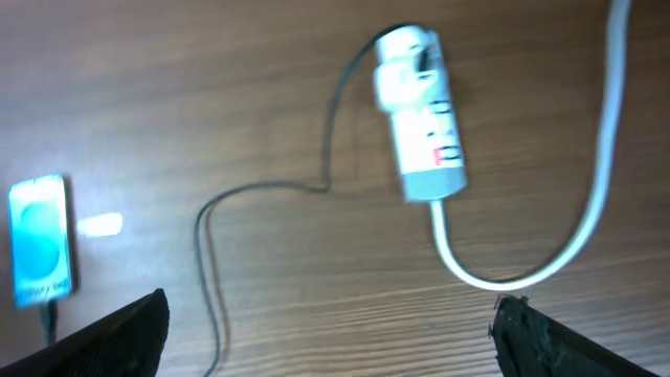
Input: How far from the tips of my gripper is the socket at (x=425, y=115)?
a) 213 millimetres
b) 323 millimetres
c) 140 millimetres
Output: b
